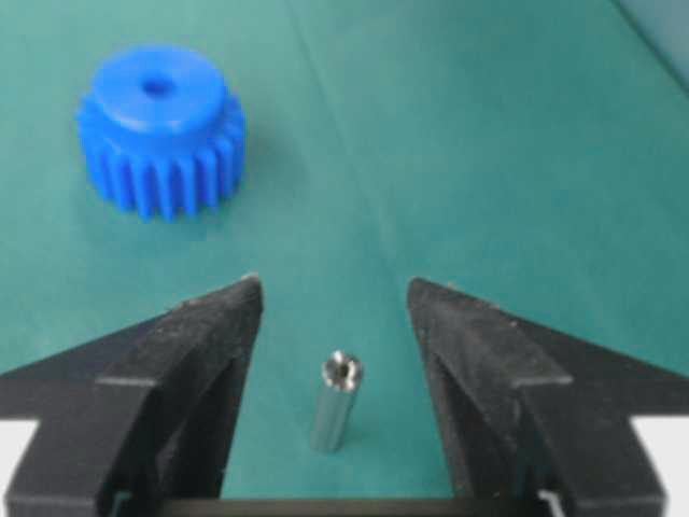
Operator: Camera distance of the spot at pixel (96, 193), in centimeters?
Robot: 29.4
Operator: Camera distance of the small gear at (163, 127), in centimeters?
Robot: 25.6
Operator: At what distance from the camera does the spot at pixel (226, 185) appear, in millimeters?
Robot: 290
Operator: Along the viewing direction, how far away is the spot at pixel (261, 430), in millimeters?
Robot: 239
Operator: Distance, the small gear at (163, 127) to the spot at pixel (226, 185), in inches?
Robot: 1.7
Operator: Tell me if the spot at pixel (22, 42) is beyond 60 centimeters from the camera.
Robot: no
